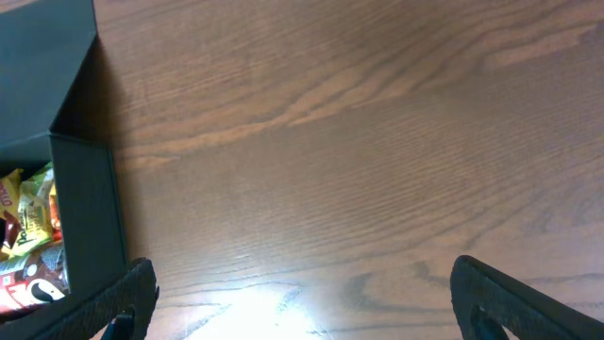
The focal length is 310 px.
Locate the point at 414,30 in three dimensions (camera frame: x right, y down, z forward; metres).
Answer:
(0.132, -0.157, 0.347)

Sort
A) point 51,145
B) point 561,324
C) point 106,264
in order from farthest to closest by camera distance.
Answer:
point 106,264
point 51,145
point 561,324

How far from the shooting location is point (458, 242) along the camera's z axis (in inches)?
12.45

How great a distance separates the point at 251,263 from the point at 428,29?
0.333 m

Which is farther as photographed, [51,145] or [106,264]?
[106,264]

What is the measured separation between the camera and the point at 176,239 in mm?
361

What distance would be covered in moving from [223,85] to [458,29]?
10.96 inches

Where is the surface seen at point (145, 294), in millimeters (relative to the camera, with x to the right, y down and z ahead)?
(-45, 37, 89)

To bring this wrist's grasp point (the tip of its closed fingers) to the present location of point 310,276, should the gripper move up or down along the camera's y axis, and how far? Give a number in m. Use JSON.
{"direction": "down", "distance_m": 0.083}

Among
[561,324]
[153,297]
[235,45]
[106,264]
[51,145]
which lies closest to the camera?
[561,324]

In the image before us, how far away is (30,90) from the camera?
362 millimetres

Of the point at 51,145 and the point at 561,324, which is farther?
the point at 51,145

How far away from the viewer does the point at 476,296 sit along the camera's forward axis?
82 millimetres

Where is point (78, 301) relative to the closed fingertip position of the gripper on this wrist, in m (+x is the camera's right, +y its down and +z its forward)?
(-0.047, -0.006, -0.030)

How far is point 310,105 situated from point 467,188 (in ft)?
0.629

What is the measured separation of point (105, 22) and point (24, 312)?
0.362 m

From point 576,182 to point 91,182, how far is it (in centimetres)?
51.5

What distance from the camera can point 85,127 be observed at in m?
0.396

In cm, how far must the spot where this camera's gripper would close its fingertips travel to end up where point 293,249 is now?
25.2

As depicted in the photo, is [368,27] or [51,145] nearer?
[51,145]

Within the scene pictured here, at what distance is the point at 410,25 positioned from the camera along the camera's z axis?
349mm

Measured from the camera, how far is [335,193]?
1.116ft

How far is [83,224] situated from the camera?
1.046ft

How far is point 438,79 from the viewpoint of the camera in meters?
0.337

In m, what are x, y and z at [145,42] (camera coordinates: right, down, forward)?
(-0.200, -0.164, 0.397)

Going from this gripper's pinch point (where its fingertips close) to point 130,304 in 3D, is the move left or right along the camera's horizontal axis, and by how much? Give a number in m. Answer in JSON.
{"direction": "left", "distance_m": 0.045}

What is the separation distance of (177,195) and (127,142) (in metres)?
0.098
